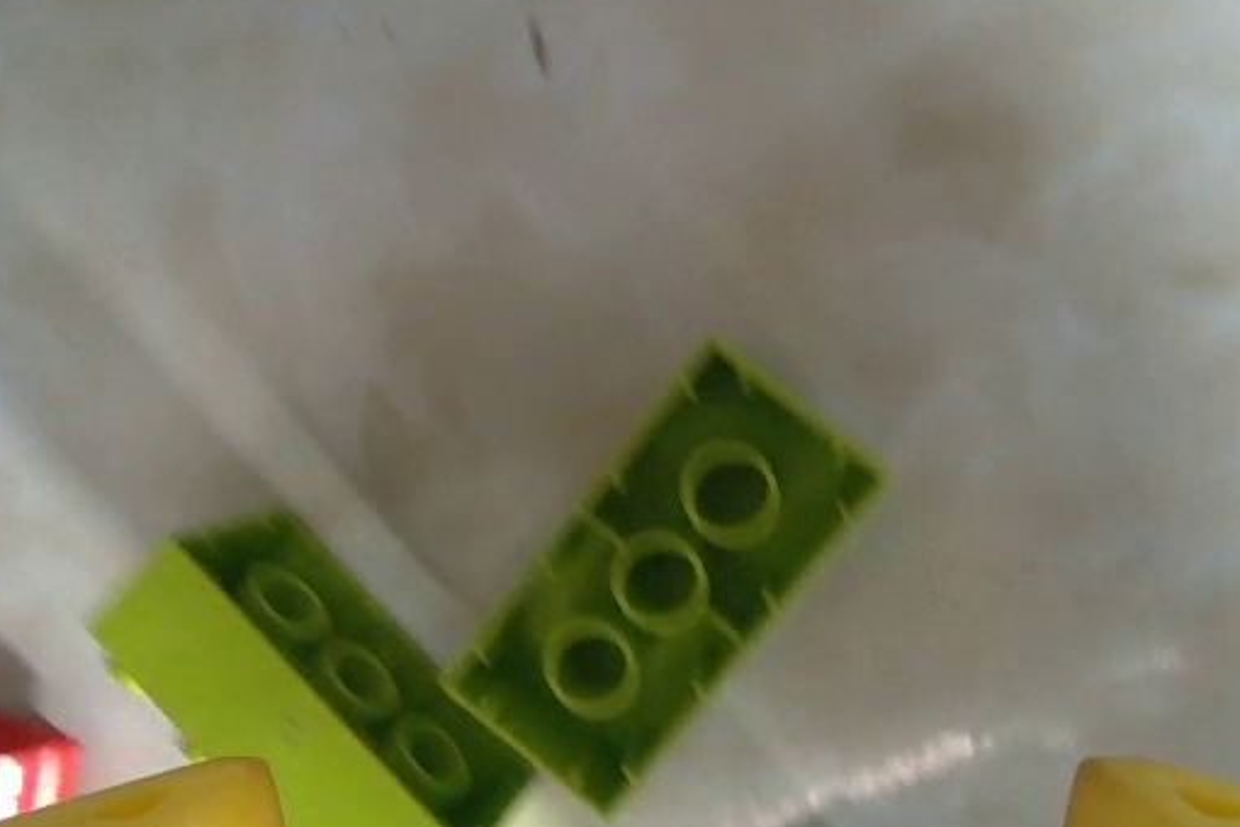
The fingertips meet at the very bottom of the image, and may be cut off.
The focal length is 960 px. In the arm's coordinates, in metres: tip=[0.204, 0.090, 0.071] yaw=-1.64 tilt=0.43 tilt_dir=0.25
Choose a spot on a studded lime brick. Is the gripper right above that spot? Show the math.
Studded lime brick: pixel (664, 577)
Where the gripper would land: (715, 684)
Gap right in the picture ≈ -0.008 m
Gap up in the picture ≈ 0.013 m
Picture right, in the arm's axes = (cos(yaw), sin(yaw)) = (cos(-1.64), sin(-1.64)) = (-0.069, -0.998)
Picture up, in the arm's axes = (-sin(yaw), cos(yaw)) = (0.998, -0.069)
Move = gap right × picture right + gap up × picture up = -0.008 × (-0.069, -0.998) + 0.013 × (0.998, -0.069) = (0.014, 0.007) m
Target = tip + move = (0.204, 0.090) + (0.014, 0.007) = (0.218, 0.097) m
Distance to move = √(0.014² + 0.007²) = 0.016 m
Lined up (within 0.02 m)? 0.016 < 0.02, so yes
